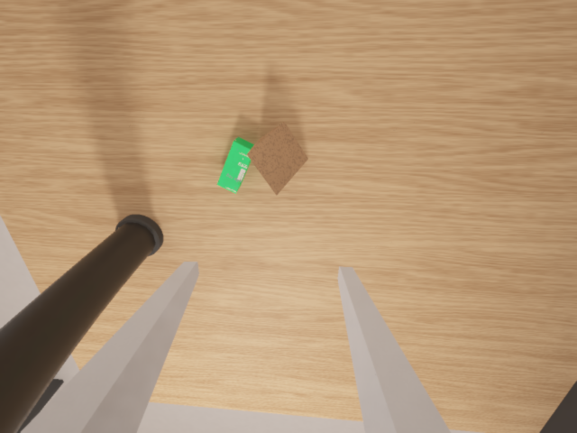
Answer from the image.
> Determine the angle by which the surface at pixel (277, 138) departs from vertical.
29°
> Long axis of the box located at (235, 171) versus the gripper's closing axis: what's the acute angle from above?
66°
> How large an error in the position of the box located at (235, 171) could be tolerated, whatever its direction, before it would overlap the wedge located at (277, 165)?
0.8 cm
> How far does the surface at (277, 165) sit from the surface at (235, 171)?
8.1 cm
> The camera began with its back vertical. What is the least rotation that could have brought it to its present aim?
62°
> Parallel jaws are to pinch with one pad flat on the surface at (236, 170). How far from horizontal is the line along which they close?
90°
